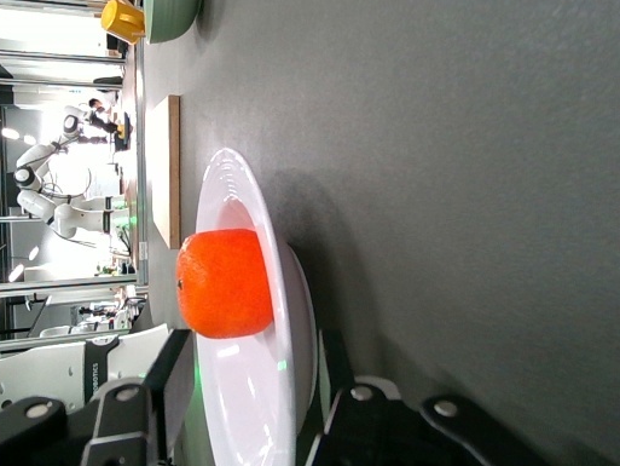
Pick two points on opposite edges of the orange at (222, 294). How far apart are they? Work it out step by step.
Actual span ≈ 5.6 cm
Opposite edges: (214, 231), (229, 337)
Span in the image = √((229 − 214)² + (337 − 231)²) = 107 px
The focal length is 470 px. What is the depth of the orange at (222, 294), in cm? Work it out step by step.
Distance = focal length × actual span / span in the image = 470 × 5.6 / 107 = 24.6 cm
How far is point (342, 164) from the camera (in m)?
0.212
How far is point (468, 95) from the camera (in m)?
0.137
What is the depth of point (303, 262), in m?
0.255
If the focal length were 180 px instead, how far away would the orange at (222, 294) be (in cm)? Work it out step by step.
Distance = focal length × actual span / span in the image = 180 × 5.6 / 107 = 9.4 cm
